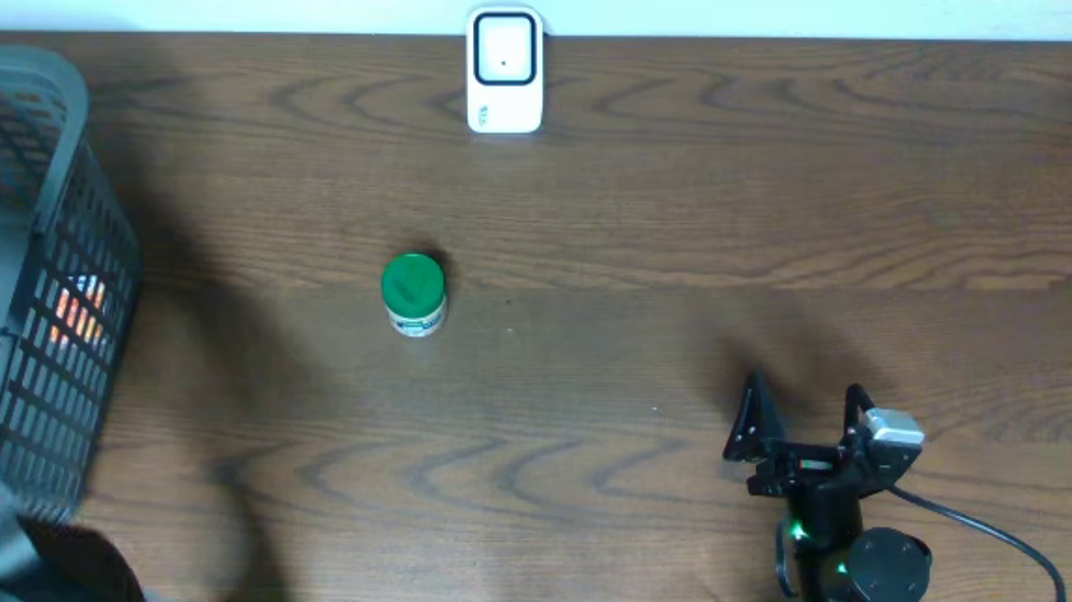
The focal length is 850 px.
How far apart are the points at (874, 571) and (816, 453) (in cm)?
12.0
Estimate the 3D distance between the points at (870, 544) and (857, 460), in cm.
16.9
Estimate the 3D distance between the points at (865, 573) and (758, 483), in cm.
13.8
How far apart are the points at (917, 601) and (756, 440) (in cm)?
16.4
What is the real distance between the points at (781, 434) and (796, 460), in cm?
2.3
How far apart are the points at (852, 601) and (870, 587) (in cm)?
3.0
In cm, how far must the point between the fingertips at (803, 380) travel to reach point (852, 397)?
4.9
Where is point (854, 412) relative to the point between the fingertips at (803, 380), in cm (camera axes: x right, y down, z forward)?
4.8, 2.9, 0.6
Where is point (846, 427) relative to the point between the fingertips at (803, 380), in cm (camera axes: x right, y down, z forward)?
4.3, 4.3, 1.0
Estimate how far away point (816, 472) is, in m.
0.68
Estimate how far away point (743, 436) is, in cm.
74.0
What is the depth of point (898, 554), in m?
0.60
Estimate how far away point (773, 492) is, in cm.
73.1
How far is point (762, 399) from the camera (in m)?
0.72
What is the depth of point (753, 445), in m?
0.70
